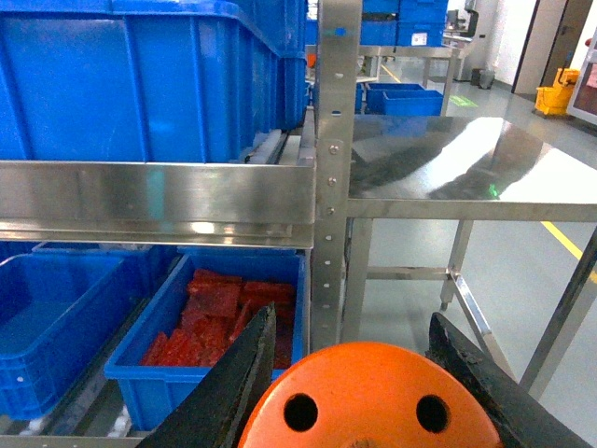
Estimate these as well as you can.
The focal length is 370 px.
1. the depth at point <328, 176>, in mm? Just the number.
541
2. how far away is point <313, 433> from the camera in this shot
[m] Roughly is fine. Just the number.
0.06
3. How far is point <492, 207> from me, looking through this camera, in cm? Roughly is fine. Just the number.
66
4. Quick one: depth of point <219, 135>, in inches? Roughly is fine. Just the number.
16
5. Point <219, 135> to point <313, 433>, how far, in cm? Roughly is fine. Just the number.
38
